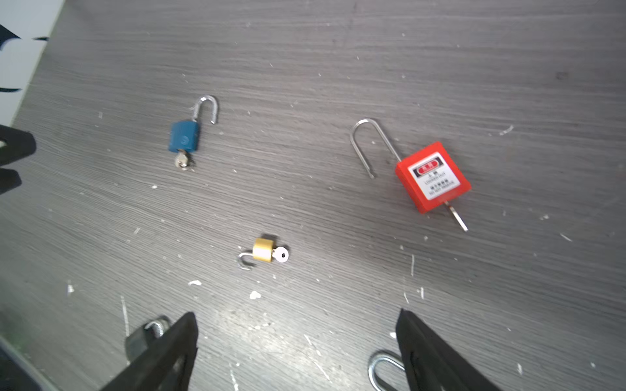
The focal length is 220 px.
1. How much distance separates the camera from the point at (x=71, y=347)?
Approximately 28.3 cm
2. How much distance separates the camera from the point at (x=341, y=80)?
Approximately 24.5 cm
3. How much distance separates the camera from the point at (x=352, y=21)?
Approximately 25.5 cm
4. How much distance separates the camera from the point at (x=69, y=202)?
Approximately 33.6 cm
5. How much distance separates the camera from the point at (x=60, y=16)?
Approximately 45.2 cm
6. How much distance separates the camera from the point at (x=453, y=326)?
Approximately 17.5 cm
